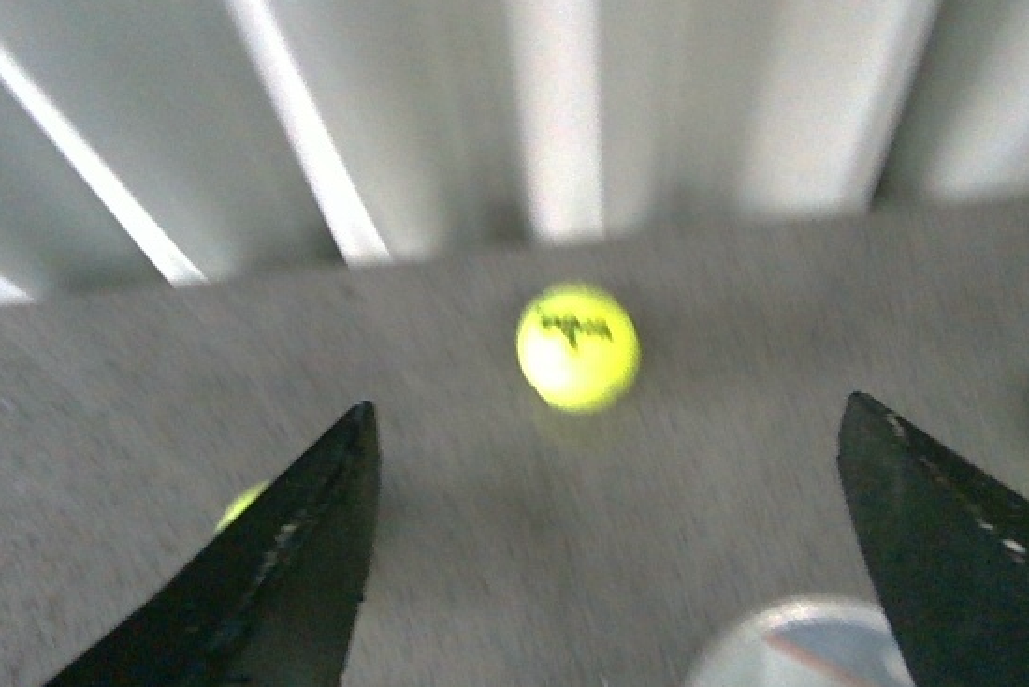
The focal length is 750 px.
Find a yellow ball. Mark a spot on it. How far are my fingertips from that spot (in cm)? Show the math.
Where the fingertips would meet: pixel (592, 427), depth: about 10.2 cm
Yellow ball: pixel (575, 343), depth: about 42.4 cm
Forward = object depth - fingertip depth = 42.4 - 10.2 = 32.2 cm
Right of the fingertips: about 1.8 cm
Down from the fingertips: about 2.1 cm
Distance = sqrt(forward^2 + right^2 + down^2) = sqrt(32.2^2 + 1.8^2 + 2.1^2) = 32.3 cm
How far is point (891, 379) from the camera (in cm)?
46.2
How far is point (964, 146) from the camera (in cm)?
49.5
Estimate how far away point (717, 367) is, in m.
0.474
